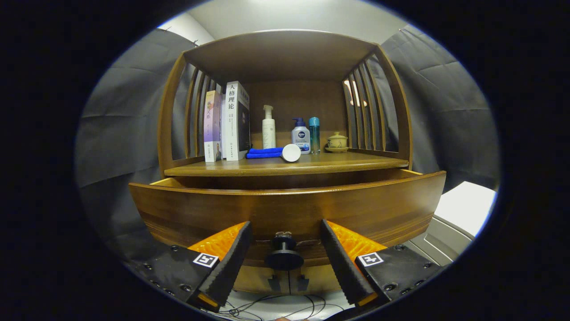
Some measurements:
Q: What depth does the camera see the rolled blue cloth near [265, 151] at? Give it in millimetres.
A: 416
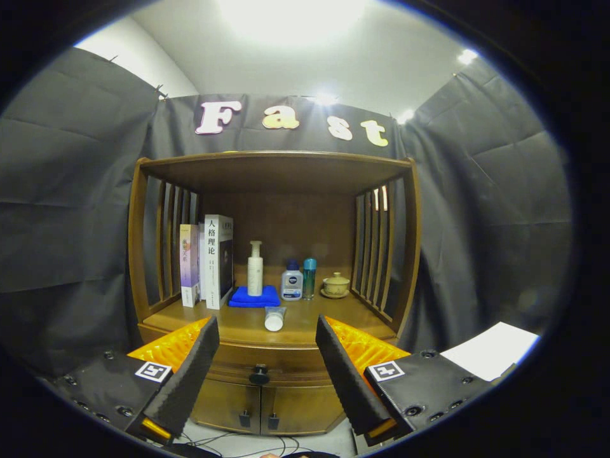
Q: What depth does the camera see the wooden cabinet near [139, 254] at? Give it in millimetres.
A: 314
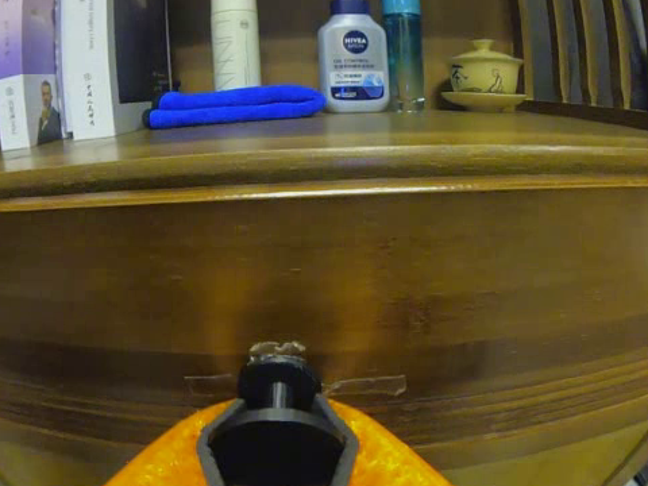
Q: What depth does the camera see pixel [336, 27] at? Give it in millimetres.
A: 342
